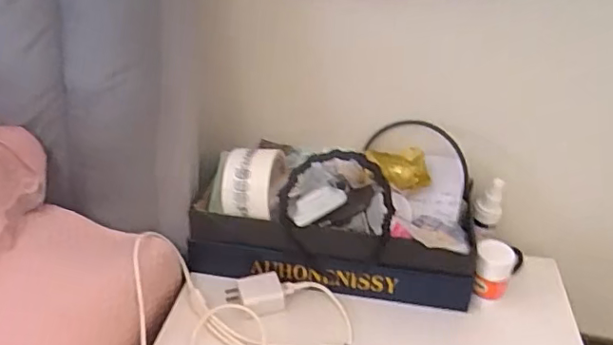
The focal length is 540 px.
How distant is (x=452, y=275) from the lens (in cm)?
63.0

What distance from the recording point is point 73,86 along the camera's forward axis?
62.0cm

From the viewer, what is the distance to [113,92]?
623 mm

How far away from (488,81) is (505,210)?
0.738ft

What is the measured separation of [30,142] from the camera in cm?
63.8

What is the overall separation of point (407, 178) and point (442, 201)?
2.12 inches

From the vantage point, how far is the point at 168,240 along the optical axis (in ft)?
2.223

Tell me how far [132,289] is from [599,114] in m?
0.608

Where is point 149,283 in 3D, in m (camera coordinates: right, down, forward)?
(-0.191, 0.135, 0.665)

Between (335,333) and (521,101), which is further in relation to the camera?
(521,101)

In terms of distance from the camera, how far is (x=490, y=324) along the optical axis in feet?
2.143

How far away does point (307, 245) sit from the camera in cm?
64.9

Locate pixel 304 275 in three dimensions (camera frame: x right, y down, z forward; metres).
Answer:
(-0.002, 0.125, 0.665)

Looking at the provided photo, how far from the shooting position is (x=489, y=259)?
628 millimetres

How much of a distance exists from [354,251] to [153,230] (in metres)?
0.252

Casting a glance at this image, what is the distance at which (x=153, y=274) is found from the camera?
2.189 feet

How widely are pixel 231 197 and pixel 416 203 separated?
23.7 centimetres

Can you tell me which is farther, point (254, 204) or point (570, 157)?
point (570, 157)

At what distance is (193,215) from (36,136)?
20.7 centimetres

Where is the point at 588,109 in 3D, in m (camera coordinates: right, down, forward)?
(0.364, -0.081, 0.684)
